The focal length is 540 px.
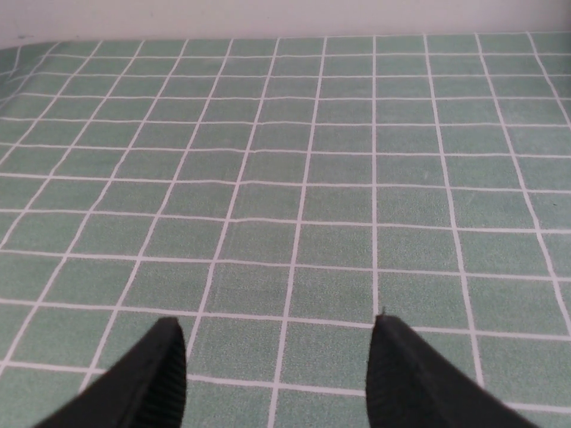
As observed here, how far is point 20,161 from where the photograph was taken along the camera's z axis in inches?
15.90

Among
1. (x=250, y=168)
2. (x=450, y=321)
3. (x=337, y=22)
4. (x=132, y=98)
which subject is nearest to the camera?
(x=450, y=321)

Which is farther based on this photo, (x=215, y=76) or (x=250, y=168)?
(x=215, y=76)

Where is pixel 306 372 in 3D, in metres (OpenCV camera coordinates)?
(0.010, 0.077, 0.259)

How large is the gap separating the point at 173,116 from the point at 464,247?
25.5 cm

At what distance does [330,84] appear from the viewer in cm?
47.4

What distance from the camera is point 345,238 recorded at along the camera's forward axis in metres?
0.327

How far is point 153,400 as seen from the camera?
9.1 centimetres

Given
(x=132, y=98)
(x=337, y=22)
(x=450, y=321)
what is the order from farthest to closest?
(x=337, y=22) → (x=132, y=98) → (x=450, y=321)

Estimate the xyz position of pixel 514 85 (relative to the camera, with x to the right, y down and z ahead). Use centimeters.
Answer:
(18.9, -10.6, 45.5)

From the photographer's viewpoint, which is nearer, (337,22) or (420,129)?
(420,129)

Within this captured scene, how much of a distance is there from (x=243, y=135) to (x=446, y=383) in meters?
0.348

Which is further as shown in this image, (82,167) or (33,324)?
(82,167)

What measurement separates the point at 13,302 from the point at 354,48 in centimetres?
37.8

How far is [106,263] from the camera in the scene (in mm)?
320

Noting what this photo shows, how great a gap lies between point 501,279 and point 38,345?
24.9 centimetres

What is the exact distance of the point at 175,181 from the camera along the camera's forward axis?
378 millimetres

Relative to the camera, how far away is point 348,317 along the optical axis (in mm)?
283

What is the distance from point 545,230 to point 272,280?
16.4 cm

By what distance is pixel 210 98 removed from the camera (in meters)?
0.464

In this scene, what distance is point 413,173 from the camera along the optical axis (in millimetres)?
372

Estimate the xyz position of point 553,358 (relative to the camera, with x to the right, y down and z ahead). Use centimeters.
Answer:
(12.7, 6.9, 26.1)

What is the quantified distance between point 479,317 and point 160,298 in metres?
0.170
